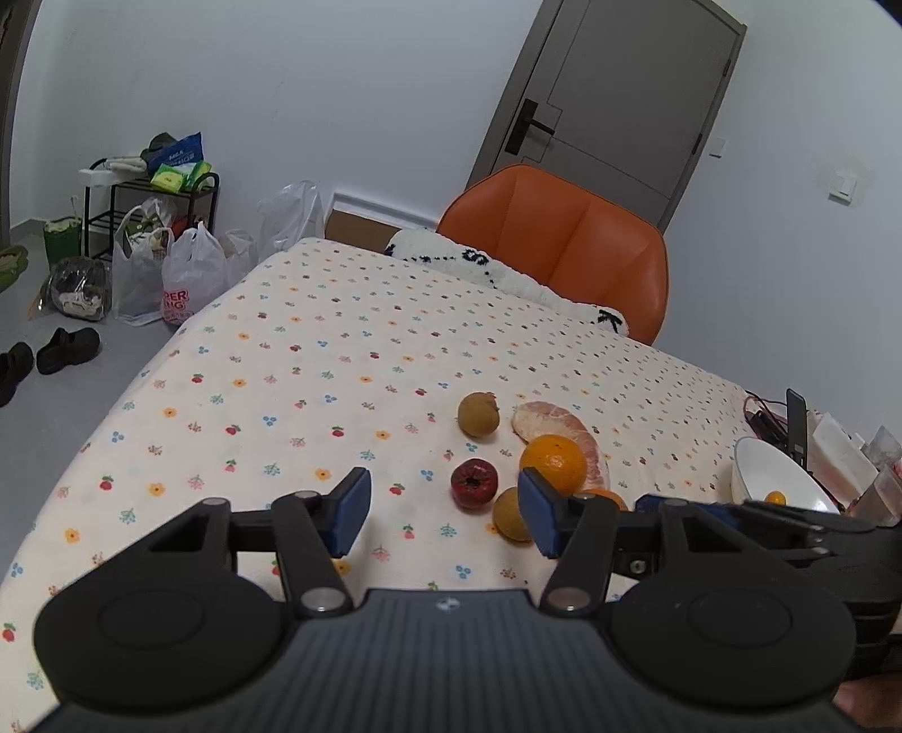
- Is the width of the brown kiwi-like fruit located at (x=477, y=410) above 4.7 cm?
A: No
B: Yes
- A
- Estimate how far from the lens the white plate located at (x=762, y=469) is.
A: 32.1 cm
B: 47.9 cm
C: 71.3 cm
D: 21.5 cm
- A
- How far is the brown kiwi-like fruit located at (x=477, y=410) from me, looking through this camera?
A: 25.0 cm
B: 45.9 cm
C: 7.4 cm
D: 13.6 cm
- A
